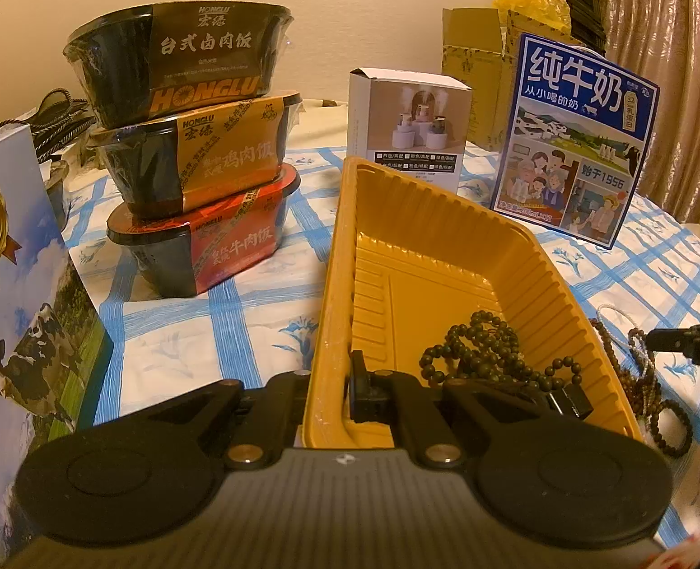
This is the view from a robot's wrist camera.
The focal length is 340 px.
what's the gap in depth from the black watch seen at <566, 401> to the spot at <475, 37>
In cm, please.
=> 50.4 centimetres
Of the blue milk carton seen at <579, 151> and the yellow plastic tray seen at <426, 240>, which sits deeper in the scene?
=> The blue milk carton
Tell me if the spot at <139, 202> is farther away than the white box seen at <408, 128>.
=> No
